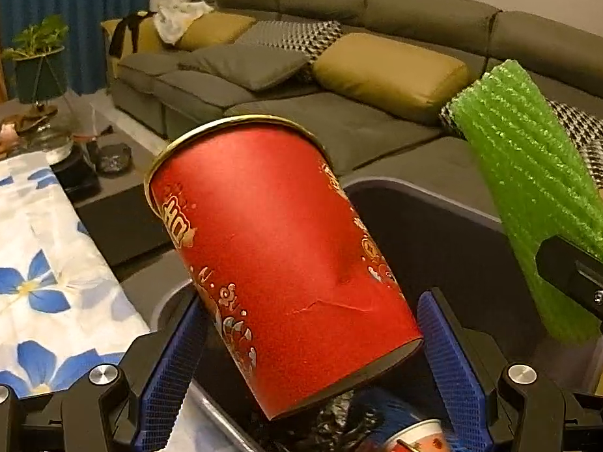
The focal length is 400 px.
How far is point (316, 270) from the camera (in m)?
0.095
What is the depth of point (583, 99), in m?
1.231
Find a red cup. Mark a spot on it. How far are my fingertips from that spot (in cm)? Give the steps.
Where the fingertips would meet: pixel (313, 302), depth ≈ 13.1 cm
Red cup: pixel (309, 308), depth ≈ 9.0 cm
Forward = object depth - fingertip depth = 9.0 - 13.1 = -4.1 cm
Right of the fingertips ≈ -0.1 cm
Down from the fingertips ≈ -0.9 cm
Straight-line distance = √(forward² + right² + down²) = √((-4.1)² + (-0.1)² + (-0.9)²) = 4.2 cm
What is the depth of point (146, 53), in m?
2.170
